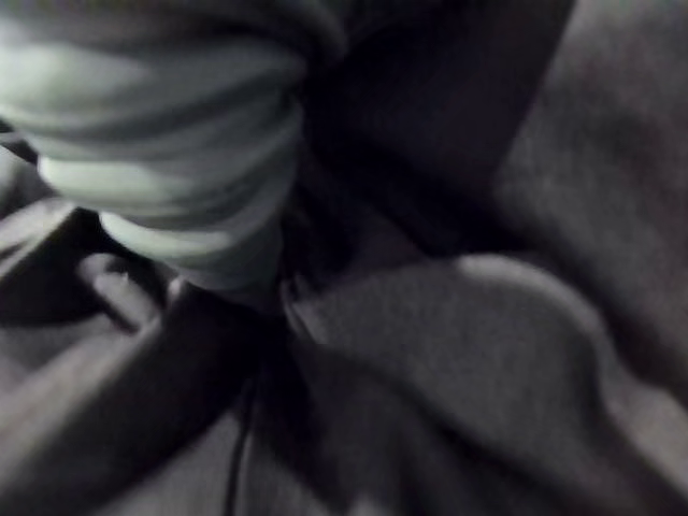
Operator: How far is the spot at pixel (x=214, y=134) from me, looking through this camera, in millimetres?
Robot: 49mm
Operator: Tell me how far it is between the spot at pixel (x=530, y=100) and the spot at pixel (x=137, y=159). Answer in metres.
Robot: 0.068m
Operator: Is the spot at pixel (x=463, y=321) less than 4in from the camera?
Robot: yep
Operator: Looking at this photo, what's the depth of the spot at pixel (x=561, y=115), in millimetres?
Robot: 60mm
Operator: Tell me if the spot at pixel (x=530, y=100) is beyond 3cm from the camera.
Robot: yep
